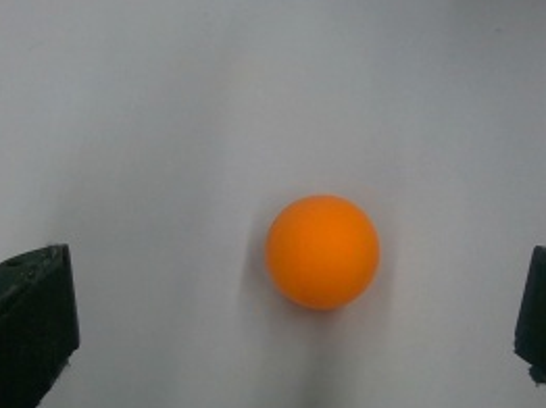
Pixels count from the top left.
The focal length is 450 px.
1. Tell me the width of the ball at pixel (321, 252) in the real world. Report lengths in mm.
39 mm
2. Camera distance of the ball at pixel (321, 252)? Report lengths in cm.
14.6 cm
